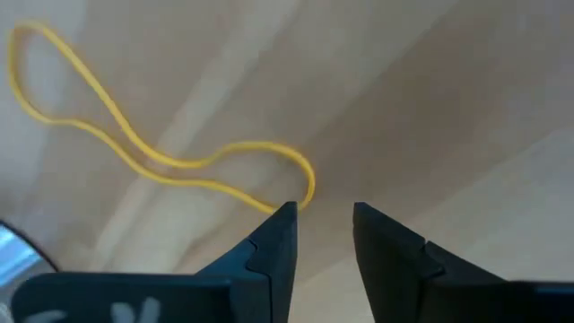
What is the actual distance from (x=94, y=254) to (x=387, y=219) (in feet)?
0.595

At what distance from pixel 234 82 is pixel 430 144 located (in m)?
0.073

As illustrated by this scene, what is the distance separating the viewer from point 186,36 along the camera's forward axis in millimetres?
106

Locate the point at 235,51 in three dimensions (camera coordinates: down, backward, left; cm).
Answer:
(-4.1, -10.4, 1.9)

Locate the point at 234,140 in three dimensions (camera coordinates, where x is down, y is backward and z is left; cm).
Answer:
(-1.0, -11.9, 2.3)

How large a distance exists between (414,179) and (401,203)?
0.011m

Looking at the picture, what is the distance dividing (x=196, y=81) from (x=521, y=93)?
10.9 cm

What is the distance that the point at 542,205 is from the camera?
0.320 ft

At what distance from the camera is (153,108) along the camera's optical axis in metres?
0.123

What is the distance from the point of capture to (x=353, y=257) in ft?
0.421

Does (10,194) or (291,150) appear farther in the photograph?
(10,194)

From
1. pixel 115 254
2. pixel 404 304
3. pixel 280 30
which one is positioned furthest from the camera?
pixel 115 254

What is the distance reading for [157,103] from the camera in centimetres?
12.2

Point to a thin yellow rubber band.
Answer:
[180,161]

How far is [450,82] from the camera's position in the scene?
90 mm

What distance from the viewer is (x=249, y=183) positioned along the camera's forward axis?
12.6cm

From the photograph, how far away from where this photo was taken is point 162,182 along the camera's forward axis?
14.0cm

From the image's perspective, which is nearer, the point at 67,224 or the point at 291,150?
the point at 291,150
